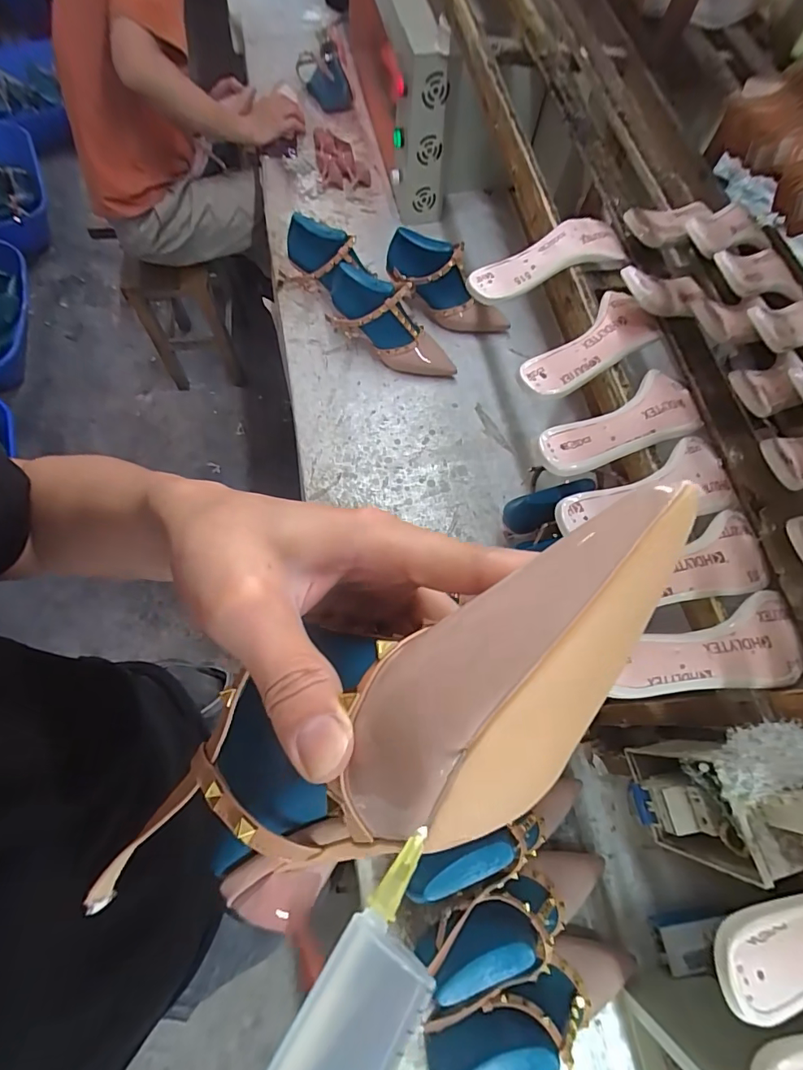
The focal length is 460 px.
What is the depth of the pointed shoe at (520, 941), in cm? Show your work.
Edge pixels: (424, 964), (602, 862)
Actual size across the view ≈ 22.9 cm
Apparent size = sqrt((602 - 424)^2 + (964 - 862)^2) = 205 px
Depth = focal length * actual size / apparent size = 460 * 22.9 / 205 = 51.4 cm
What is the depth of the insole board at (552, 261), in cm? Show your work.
Edge pixels: (466, 283), (619, 240)
Actual size across the view ≈ 18.0 cm
Apparent size = sqrt((619 - 466)^2 + (283 - 240)^2) = 159 px
Depth = focal length * actual size / apparent size = 460 * 18.0 / 159 = 52.1 cm
